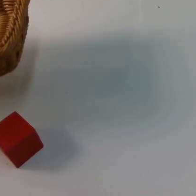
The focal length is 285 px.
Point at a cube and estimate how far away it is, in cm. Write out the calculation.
Position in the image: (14, 138)
Opposite edges: (1, 120), (32, 156)
Apparent size = sqrt((32 - 1)^2 + (156 - 120)^2) = 48 px
Actual size: about 6.8 cm
Distance from the camera = focal length * actual size / apparent size = 285 * 6.8 / 48 = 40.4 cm
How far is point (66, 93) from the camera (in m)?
0.511
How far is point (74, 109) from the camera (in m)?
0.486
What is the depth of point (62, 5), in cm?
69.6
